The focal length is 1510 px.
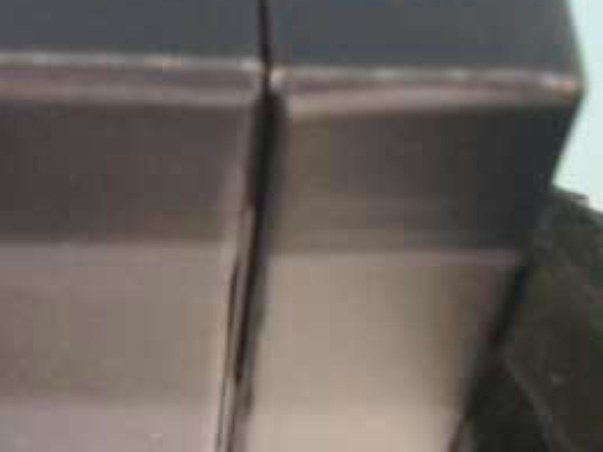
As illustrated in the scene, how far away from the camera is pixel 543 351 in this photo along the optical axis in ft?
0.366

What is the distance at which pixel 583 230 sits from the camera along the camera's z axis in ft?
0.398

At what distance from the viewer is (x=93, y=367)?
0.120 metres

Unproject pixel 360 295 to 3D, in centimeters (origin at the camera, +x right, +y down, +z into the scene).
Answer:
(0.4, 0.5, 11.6)

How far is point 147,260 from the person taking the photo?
0.110 metres

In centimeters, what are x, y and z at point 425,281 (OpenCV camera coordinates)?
(0.9, 0.4, 11.5)

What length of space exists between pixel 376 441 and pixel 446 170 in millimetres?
36

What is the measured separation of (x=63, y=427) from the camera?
5.01 inches

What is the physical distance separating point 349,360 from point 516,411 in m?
0.017

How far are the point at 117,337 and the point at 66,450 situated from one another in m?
0.018

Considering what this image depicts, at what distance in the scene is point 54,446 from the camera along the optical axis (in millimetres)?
130

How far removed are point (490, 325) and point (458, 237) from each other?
0.012m

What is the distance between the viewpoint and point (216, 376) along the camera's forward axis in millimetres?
123

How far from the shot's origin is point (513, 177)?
10.5 cm

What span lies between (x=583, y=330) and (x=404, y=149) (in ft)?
0.055

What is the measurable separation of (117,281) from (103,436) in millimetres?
22

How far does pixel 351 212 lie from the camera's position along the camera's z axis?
0.107 m

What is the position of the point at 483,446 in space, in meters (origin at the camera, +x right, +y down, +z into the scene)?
(0.015, 0.019, 0.131)
